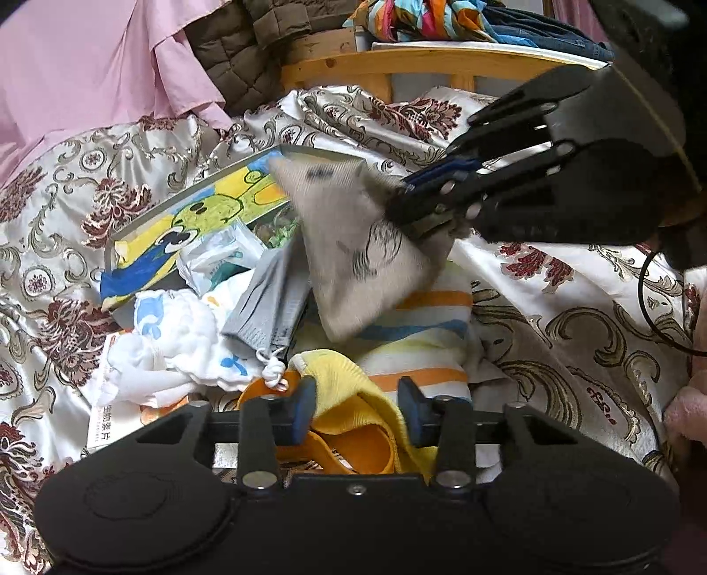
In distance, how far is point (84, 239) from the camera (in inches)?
15.52

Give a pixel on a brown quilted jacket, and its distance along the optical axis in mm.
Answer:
(238, 49), 609 mm

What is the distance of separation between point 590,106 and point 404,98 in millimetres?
590

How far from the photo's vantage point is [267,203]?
1.355 feet

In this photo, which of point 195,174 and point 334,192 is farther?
point 195,174

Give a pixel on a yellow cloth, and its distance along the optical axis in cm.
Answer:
(349, 385), 14.5 cm

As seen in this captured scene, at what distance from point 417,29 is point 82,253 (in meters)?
0.718

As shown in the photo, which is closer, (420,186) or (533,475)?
(533,475)

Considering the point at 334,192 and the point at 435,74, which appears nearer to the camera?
the point at 334,192

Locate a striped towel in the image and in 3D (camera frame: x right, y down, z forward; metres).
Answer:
(420, 336), at (0.038, 0.019, 0.201)

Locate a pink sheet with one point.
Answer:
(89, 66)

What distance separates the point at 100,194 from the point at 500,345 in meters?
0.628

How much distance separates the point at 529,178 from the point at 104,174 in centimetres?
65.1

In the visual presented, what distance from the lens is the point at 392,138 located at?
411mm

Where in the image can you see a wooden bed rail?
(398,66)

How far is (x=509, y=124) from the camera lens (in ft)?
0.418

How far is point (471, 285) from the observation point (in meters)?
0.227

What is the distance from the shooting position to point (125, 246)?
1.330 ft

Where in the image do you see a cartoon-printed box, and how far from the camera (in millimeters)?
[199,212], 445 millimeters

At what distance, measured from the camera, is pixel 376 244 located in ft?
0.553

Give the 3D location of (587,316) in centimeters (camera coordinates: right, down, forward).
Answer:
(17.3, 0.8, 20.7)

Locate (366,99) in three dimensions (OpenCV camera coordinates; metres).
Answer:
(0.014, -0.345, 0.477)

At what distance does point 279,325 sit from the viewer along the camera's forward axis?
18.6 cm
